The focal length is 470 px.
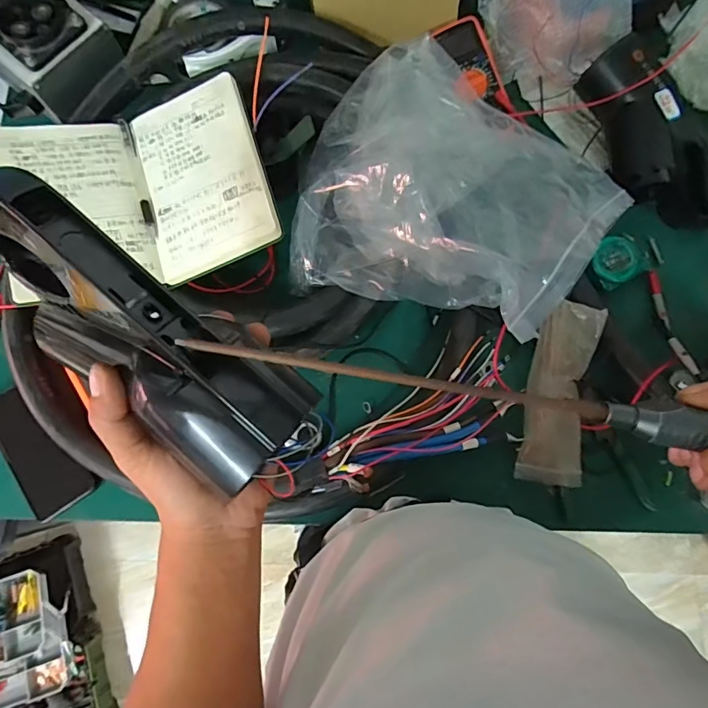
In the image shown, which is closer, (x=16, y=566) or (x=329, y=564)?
(x=329, y=564)

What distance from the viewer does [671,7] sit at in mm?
631

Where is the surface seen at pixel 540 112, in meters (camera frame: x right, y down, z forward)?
(0.260, -0.336, 0.649)

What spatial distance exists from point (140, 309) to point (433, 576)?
0.787 ft

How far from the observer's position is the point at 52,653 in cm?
112.3

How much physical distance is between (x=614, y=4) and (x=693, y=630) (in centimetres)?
142.2

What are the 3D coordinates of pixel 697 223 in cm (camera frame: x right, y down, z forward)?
(42.7, -16.2, 58.0)

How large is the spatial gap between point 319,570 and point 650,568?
48.94 inches

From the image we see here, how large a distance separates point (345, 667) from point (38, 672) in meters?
1.282

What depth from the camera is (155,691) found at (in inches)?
10.52

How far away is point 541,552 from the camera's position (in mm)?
316

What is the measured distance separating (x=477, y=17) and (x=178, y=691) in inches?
31.20

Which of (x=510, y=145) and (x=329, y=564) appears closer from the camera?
(x=329, y=564)

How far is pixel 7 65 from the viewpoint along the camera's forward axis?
544mm

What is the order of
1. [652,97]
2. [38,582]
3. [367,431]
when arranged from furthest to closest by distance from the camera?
[38,582]
[652,97]
[367,431]

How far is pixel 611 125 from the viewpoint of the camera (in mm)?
589

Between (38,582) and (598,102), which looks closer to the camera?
(598,102)

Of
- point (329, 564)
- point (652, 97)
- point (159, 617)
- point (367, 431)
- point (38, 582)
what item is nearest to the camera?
point (159, 617)

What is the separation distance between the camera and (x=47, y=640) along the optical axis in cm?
110.4

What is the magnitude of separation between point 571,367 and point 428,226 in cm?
23.3

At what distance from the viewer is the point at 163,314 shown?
241 millimetres

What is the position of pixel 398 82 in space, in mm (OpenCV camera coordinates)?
(50, -307, 528)

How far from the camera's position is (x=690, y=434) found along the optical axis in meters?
0.183
